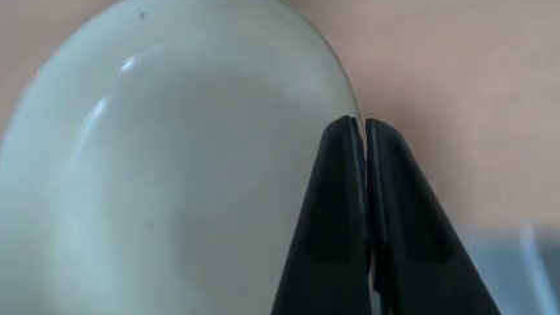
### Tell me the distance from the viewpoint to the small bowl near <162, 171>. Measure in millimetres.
roughly 174 millimetres

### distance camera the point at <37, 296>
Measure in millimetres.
roughly 165 millimetres

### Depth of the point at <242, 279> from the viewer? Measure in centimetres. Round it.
roughly 16 centimetres

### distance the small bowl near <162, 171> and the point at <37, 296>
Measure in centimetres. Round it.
roughly 6 centimetres

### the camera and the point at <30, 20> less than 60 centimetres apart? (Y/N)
Y

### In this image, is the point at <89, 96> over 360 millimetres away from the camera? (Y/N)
N

